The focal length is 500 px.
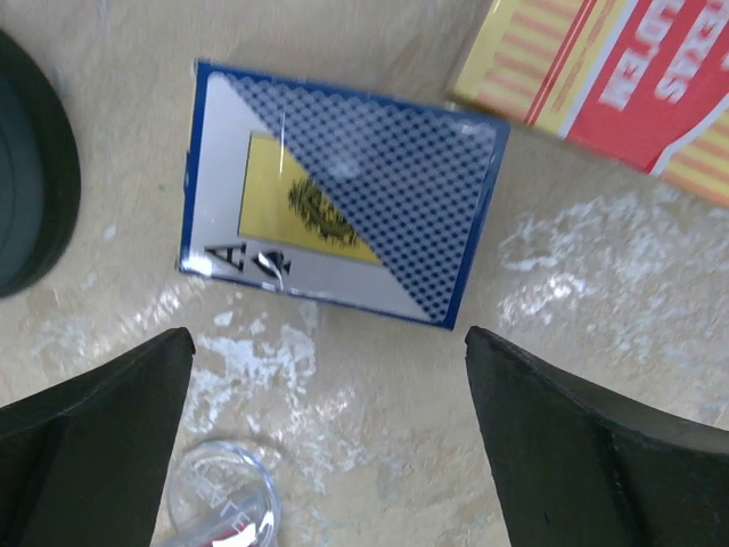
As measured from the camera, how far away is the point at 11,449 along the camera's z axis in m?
0.062

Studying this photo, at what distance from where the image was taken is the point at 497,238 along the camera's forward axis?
0.169 m

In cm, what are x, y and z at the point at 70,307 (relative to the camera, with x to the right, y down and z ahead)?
(-11.6, 1.3, 18.6)

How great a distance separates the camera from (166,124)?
6.46 inches

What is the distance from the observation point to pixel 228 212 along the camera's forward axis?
0.149 m

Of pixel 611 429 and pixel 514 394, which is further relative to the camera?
pixel 514 394

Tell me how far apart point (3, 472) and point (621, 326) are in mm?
177

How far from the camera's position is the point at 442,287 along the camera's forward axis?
152 mm

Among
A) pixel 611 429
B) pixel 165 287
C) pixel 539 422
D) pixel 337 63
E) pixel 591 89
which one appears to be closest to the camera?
pixel 611 429

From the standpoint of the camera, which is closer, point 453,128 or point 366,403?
point 453,128

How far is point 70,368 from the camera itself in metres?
0.194

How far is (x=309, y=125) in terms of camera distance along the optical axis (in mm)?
141

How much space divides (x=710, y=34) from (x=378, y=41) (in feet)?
0.283

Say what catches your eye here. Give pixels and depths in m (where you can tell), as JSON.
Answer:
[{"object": "blue card deck", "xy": [340, 222], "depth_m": 0.148}, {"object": "clear disc", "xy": [220, 501]}]

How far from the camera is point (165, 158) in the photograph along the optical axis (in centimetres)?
16.7

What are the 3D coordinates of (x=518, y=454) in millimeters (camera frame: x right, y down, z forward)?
(34, 40, 111)

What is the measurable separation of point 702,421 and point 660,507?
14.6 cm

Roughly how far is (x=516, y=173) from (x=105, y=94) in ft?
0.458
